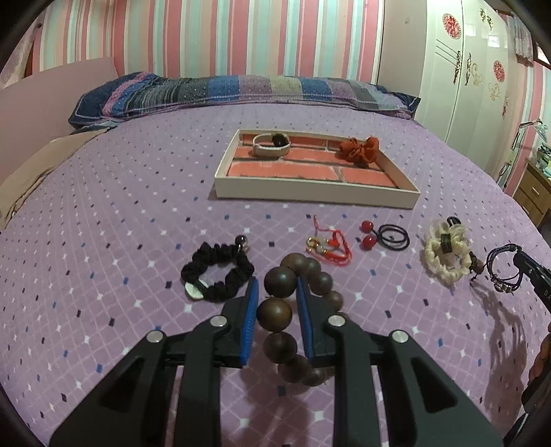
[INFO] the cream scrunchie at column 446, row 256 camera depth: 216 mm
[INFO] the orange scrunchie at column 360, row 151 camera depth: 413 mm
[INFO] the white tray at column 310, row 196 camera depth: 303 mm
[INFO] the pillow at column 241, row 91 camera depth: 916 mm
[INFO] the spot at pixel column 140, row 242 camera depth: 227 mm
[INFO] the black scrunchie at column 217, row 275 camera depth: 204 mm
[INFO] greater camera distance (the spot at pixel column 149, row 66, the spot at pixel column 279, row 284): the spot at pixel column 149, row 66
